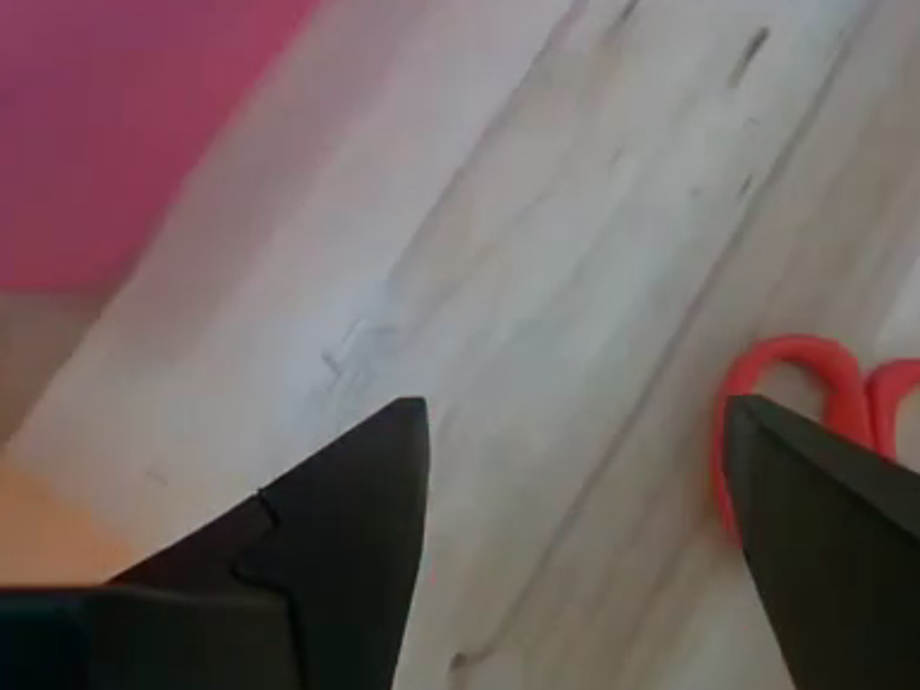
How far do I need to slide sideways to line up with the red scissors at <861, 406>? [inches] right by 2.1
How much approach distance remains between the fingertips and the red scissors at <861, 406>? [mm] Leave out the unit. 32
